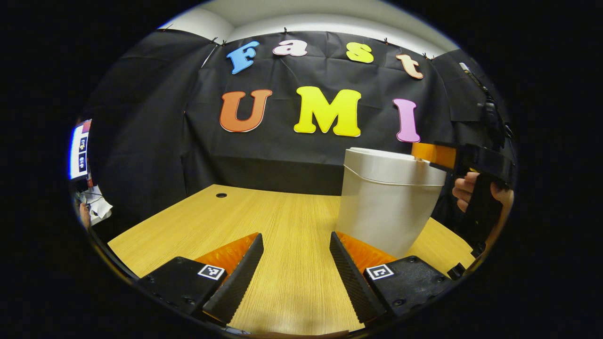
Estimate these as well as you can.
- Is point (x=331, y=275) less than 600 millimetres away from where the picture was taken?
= yes
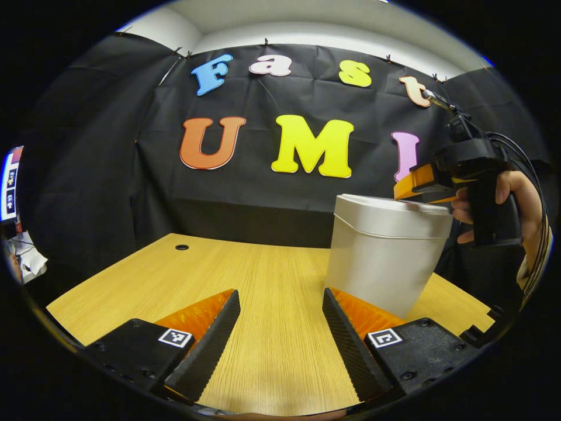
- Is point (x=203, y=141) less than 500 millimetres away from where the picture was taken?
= no
